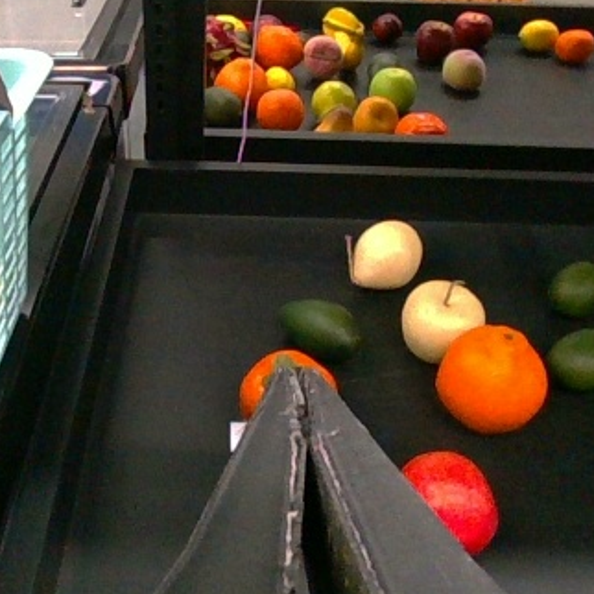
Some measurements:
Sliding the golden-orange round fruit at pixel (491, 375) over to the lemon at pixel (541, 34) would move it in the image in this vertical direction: up.
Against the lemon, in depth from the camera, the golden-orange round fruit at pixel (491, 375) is closer.
